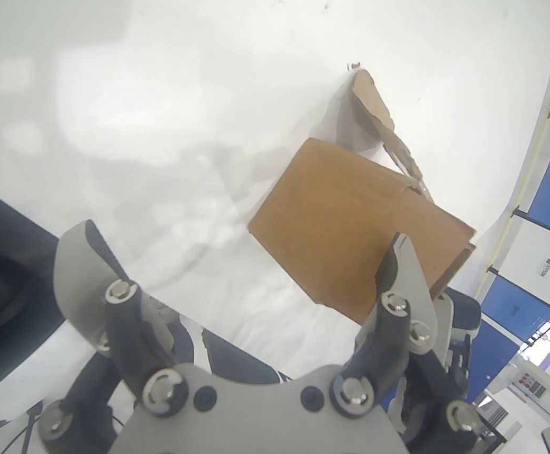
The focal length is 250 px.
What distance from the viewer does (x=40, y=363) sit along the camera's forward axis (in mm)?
470

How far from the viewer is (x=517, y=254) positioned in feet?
11.261

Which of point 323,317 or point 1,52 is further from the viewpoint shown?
point 323,317

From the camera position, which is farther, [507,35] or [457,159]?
[457,159]

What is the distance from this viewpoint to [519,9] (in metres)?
0.239

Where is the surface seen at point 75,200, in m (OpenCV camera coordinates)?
(-0.104, -0.014, 0.124)

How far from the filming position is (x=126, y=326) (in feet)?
0.238

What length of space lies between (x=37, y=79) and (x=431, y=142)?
12.68 inches

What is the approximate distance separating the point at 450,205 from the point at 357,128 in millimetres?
278

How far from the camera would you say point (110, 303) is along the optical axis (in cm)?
7.6

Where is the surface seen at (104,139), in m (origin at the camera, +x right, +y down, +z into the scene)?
(-0.083, -0.043, 0.117)

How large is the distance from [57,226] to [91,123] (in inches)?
2.30

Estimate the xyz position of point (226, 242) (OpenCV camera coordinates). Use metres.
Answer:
(-0.037, 0.011, 0.192)

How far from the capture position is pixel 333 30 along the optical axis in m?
0.151

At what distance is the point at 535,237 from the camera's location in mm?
3061

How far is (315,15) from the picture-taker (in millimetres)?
140

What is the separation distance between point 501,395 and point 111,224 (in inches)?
251.91

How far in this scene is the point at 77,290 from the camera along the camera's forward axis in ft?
0.263

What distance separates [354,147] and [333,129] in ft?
0.103

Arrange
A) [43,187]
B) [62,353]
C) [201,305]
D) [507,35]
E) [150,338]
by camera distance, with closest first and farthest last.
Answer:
[150,338] < [43,187] < [201,305] < [507,35] < [62,353]

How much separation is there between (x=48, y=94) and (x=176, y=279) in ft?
0.432

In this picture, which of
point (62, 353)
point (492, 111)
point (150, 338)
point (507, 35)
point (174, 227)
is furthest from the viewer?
point (62, 353)

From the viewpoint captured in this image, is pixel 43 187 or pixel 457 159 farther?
pixel 457 159
